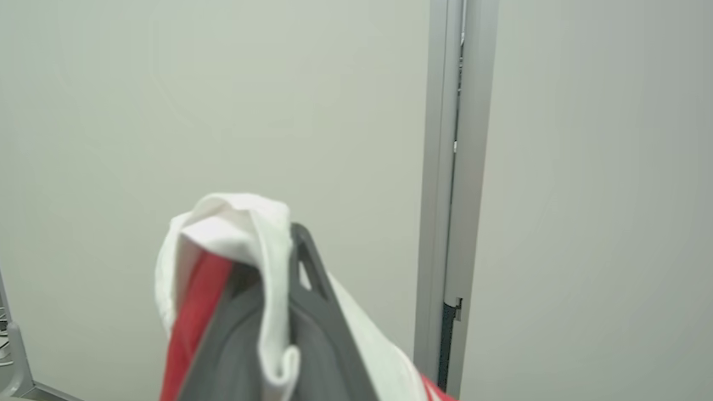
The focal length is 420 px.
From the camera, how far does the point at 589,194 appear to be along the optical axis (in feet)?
1.750

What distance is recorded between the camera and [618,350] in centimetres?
55.6

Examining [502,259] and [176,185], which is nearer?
[502,259]

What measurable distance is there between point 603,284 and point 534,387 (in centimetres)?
16.9

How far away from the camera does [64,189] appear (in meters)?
0.765

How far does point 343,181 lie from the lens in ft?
1.999

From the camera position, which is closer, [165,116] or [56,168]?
[165,116]

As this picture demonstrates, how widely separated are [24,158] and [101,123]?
0.254 meters

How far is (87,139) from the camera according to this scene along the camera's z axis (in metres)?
0.716

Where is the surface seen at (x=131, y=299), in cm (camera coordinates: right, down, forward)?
(-45.9, 20.3, 78.0)

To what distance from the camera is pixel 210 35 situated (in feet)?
1.986

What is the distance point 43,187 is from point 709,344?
1.114 meters

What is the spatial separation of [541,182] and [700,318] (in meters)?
0.232

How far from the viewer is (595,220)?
53.7 cm

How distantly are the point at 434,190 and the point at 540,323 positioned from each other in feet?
0.718

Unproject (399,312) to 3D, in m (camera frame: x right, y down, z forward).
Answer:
(0.061, 0.165, 0.630)

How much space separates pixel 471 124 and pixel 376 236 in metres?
0.196

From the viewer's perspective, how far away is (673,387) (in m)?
0.546

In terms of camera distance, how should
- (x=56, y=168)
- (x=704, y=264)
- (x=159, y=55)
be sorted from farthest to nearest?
(x=56, y=168), (x=159, y=55), (x=704, y=264)

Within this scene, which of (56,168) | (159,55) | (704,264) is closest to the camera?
(704,264)

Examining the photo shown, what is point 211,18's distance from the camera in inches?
23.60

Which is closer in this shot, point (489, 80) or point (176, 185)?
point (489, 80)

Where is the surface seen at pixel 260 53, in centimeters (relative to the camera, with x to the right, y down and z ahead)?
(-14.1, -21.5, 59.4)
